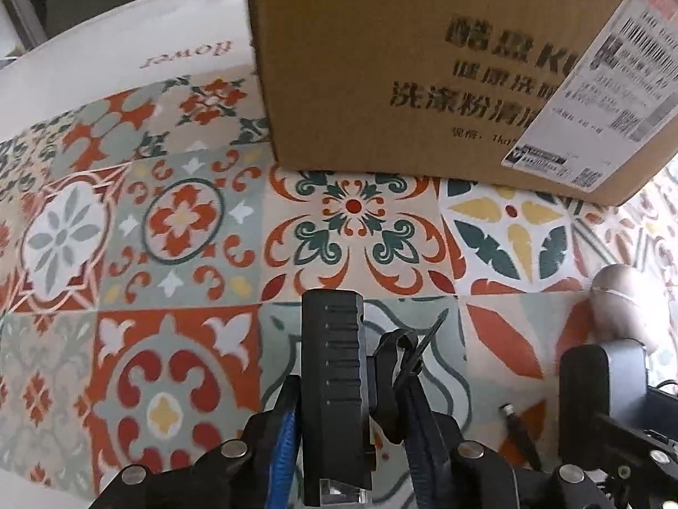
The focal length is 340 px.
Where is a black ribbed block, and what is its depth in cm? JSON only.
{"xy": [334, 368], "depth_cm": 10.4}
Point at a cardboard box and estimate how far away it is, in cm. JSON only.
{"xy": [445, 49], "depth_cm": 9.7}
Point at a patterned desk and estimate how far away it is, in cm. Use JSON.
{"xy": [77, 234], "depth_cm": 15.8}
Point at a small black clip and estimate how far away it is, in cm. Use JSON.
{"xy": [400, 362], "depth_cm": 12.9}
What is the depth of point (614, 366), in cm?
10.2
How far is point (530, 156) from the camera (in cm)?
15.1
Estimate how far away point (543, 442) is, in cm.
13.9
